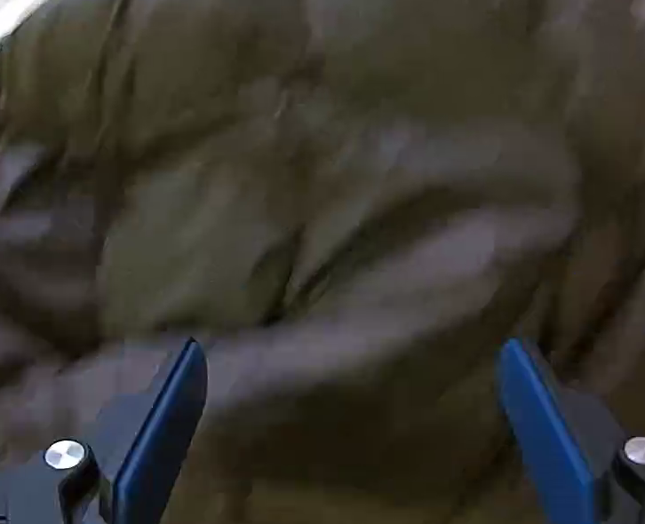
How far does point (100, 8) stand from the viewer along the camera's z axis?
192mm

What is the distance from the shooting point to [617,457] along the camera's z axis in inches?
2.92

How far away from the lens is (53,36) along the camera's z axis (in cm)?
20.5

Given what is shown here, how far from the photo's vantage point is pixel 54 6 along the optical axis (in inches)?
8.26
